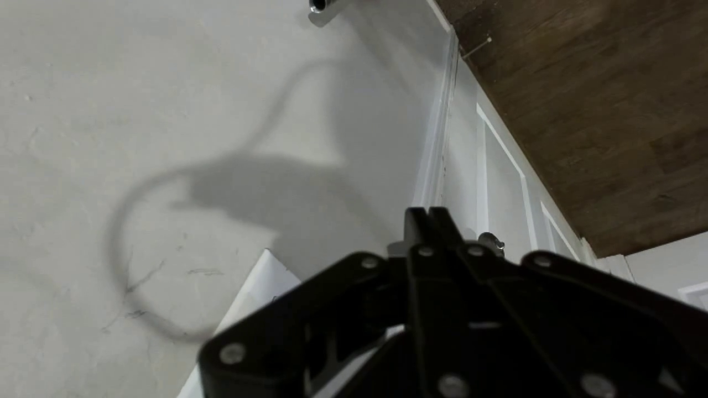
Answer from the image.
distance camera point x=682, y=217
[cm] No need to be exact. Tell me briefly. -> Point x=682, y=217 has a depth from the camera of 149 cm.
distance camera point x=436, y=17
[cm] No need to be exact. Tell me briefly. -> Point x=436, y=17 has a depth from the camera of 121 cm.
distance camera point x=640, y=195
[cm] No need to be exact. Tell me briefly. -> Point x=640, y=195 has a depth from the camera of 148 cm.
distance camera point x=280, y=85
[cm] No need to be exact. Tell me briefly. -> Point x=280, y=85 has a depth from the camera of 42 cm.
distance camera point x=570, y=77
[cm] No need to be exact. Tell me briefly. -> Point x=570, y=77 has a depth from the camera of 131 cm.
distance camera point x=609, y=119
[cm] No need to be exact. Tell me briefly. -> Point x=609, y=119 has a depth from the camera of 136 cm.
